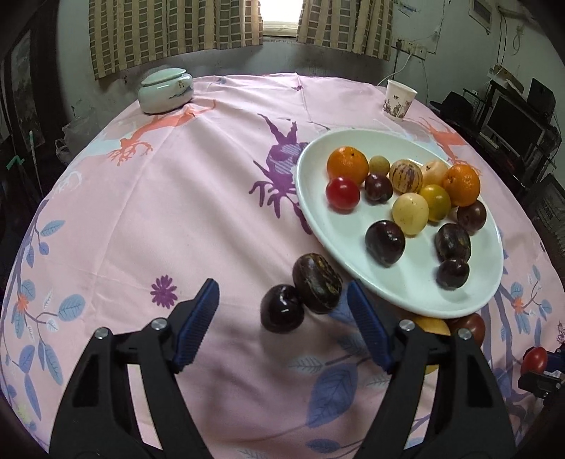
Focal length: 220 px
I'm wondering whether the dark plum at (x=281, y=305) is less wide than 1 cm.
no

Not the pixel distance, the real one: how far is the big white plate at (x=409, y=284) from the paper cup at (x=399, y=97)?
about 39.7 cm

